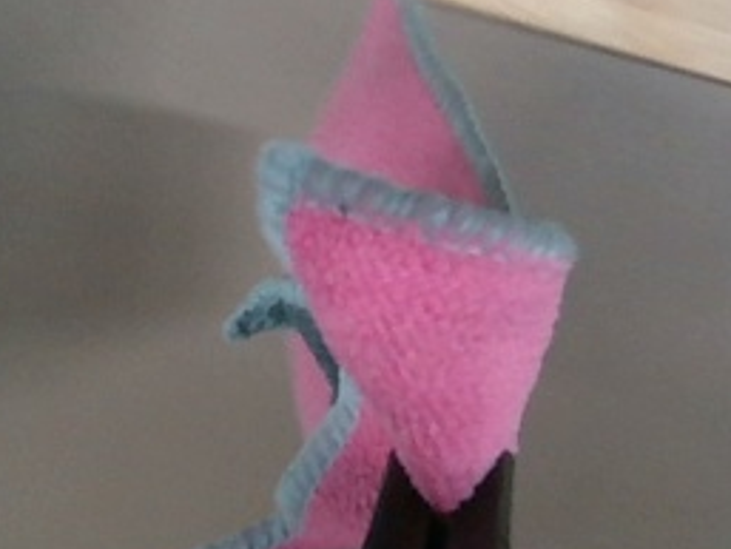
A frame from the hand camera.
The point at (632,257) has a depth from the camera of 17.5 inches.
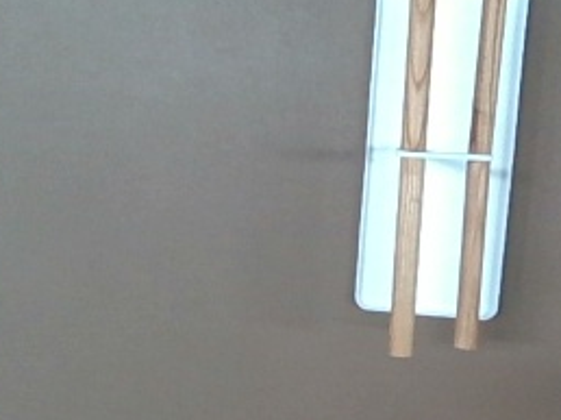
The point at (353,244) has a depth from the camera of 24.6 inches.
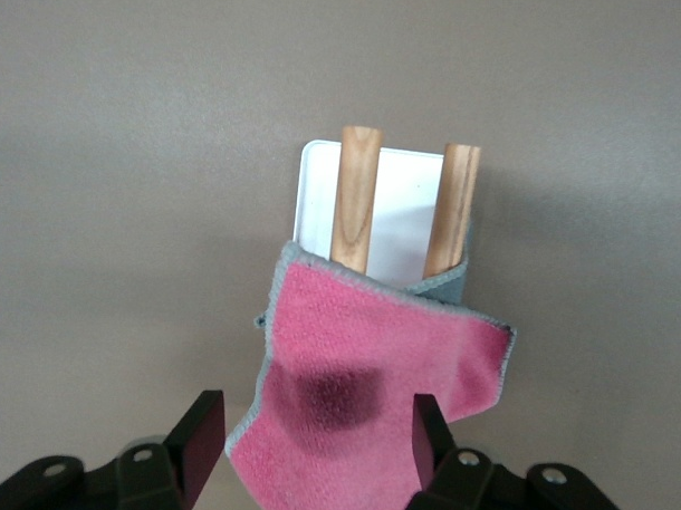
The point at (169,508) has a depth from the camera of 3.3 inches.
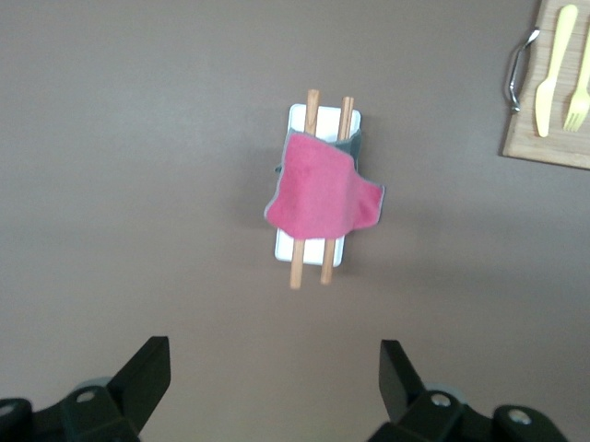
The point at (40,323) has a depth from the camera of 24.3 inches.
